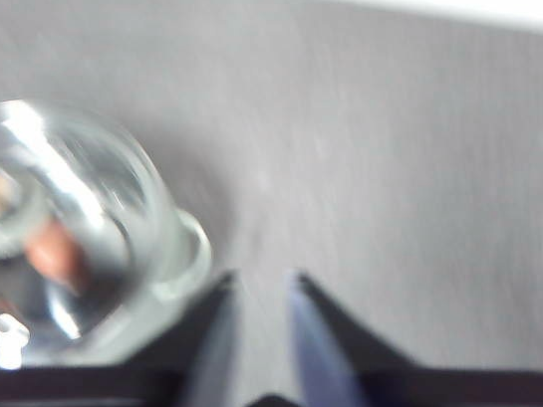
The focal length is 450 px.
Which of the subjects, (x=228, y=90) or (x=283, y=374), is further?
(x=228, y=90)

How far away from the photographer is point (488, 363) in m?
0.455

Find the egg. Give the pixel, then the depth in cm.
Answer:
[55, 253], 40.7 cm

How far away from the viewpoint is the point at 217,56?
0.620m

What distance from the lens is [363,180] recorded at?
1.777 feet

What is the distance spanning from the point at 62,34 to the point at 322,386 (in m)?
0.679

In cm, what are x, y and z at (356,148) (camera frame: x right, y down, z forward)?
(10.6, -6.9, 56.0)

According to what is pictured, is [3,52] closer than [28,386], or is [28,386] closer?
[28,386]

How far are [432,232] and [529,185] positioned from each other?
0.449ft

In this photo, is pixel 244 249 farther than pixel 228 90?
No

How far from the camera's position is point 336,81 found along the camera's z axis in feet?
1.981

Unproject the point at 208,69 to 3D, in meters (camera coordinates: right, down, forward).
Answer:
(-0.086, -0.185, 0.611)

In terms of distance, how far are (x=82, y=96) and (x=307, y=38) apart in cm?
31.8

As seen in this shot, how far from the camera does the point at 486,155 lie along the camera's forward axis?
55.6 cm

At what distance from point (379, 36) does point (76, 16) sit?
437 millimetres

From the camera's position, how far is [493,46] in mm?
628

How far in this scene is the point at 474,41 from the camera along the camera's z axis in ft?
2.073

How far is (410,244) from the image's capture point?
508 millimetres
